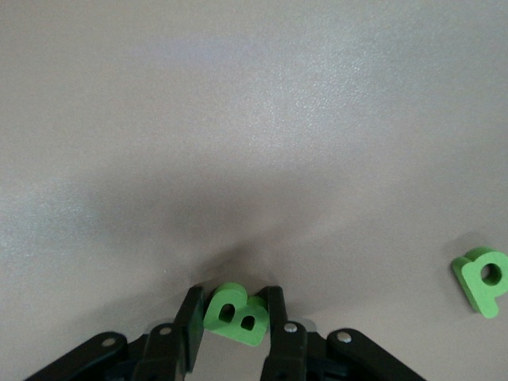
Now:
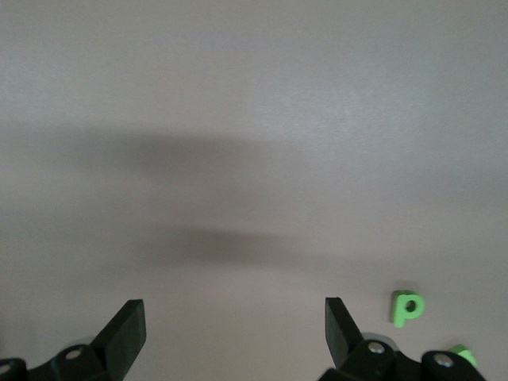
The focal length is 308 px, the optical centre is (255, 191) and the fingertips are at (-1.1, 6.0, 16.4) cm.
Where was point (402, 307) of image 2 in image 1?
[478, 282]
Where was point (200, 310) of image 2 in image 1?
out of view
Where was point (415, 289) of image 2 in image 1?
[482, 243]
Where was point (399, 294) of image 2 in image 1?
[462, 265]
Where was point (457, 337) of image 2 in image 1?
out of view
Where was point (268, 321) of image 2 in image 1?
out of view
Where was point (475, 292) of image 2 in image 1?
out of view
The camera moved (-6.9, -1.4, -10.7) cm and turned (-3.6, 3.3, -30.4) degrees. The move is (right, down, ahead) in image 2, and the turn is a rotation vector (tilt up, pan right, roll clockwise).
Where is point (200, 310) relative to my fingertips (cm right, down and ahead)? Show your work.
In image 1: out of view, so can't triangulate
Depth ≈ 27.6 cm
Right of the camera = (x - centre x) · depth / focal length = (200 - 255) · 27.6 / 308 = -4.9 cm
Down from the camera = (y - centre y) · depth / focal length = (310 - 191) · 27.6 / 308 = 10.7 cm
From the fingertips = (right, down, depth) - fingertips = (-4.9, 10.7, 27.6) - (-1.1, 6.0, 16.4) = (-3.8, 4.7, 11.2) cm
Is that point where the fingertips would close? no
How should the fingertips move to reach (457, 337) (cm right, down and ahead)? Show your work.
In image 1: out of view, so can't triangulate
Depth ≈ 28.1 cm
Right of the camera ≈ 18.7 cm
Down from the camera ≈ 13.5 cm
From the fingertips = (right, down, depth) - fingertips = (18.7, 13.5, 28.1) - (-1.1, 6.0, 16.4) = (19.8, 7.5, 11.7) cm
Is that point where the fingertips would close? no
